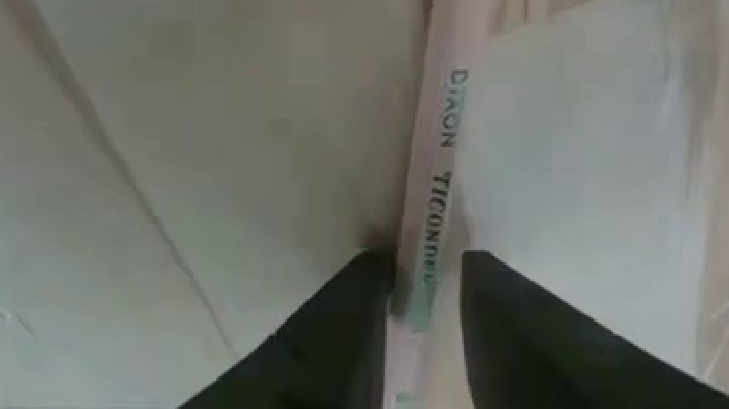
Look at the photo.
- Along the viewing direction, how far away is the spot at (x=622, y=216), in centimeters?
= 10.1
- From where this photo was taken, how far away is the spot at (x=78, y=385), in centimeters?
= 9.9
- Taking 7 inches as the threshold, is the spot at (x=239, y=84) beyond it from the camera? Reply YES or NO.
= NO
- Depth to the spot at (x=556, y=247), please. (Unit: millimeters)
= 102
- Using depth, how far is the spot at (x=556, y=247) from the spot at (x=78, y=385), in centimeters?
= 7.5
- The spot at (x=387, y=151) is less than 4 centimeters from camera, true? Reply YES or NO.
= NO
